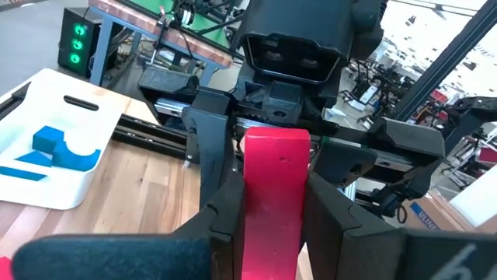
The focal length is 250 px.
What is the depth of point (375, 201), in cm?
81.1
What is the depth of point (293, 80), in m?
0.16
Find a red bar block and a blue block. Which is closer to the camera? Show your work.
Red bar block: pixel (276, 146), depth ≈ 9.2 cm
Blue block: pixel (49, 135), depth ≈ 39.4 cm
Comparison: 9.2 < 39.4
Answer: red bar block
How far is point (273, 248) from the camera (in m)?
0.10
